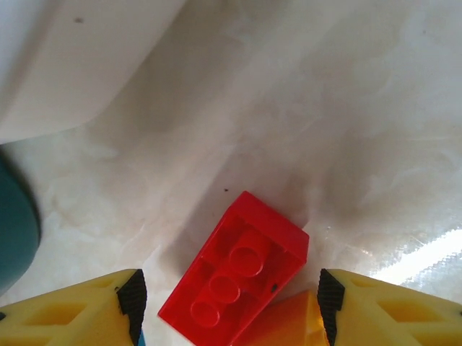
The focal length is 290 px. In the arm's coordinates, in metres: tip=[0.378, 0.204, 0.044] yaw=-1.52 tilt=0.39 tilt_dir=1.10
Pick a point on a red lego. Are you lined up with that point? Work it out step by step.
Red lego: at (238, 267)
Spot straight below the gripper: (242, 266)
Offset right in the image ≈ -0.001 m
Offset up in the image ≈ -0.001 m
Image right, in the arm's axes = (cos(yaw), sin(yaw)) = (cos(-1.52), sin(-1.52)) = (0.051, -0.999)
Image up, in the arm's axes = (-sin(yaw), cos(yaw)) = (0.999, 0.051)
Move = offset right × image right + offset up × image up = -0.001 × (0.051, -0.999) + (-0.001) × (0.999, 0.051) = (-0.001, 0.001) m
New position = tip + move = (0.378, 0.204) + (-0.001, 0.001) = (0.377, 0.205) m
Distance to move = √((-0.001)² + 0.001²) = 0.001 m
Lined up (within 0.02 m)? 0.001 < 0.02, so yes
